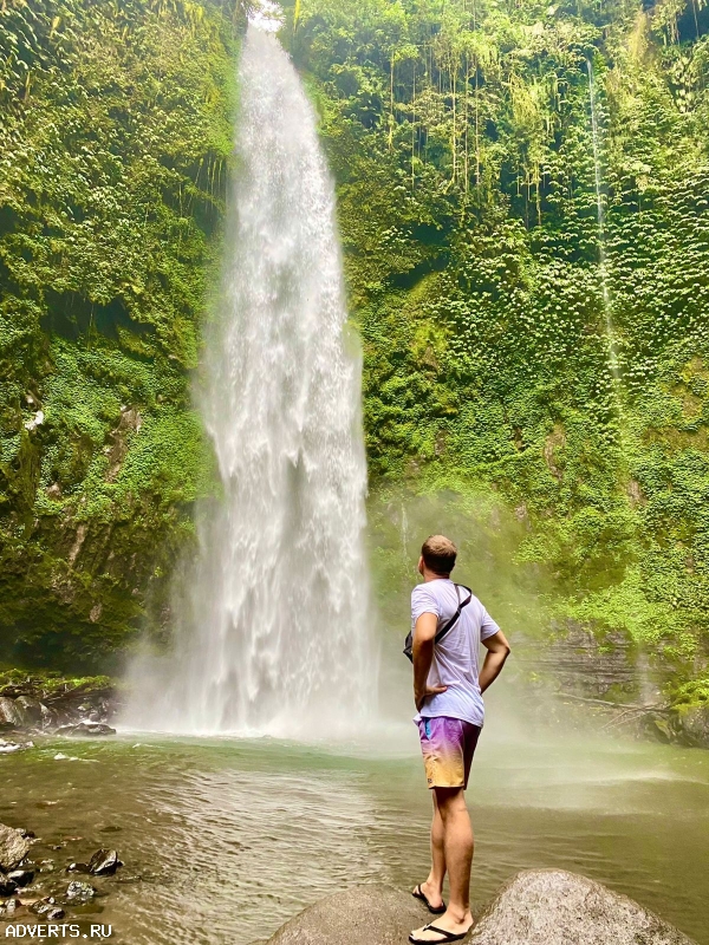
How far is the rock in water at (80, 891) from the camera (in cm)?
292.8
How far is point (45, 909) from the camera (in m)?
2.754
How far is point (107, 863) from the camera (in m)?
3.277
